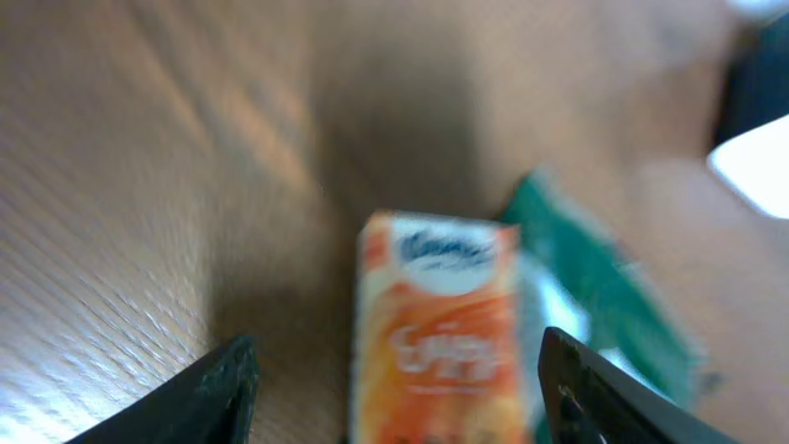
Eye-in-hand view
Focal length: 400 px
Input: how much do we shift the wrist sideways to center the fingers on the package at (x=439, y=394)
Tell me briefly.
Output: Looks like 1.4 centimetres right.
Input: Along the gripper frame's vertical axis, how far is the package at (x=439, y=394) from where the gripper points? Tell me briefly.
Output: Should be 1.9 centimetres down.
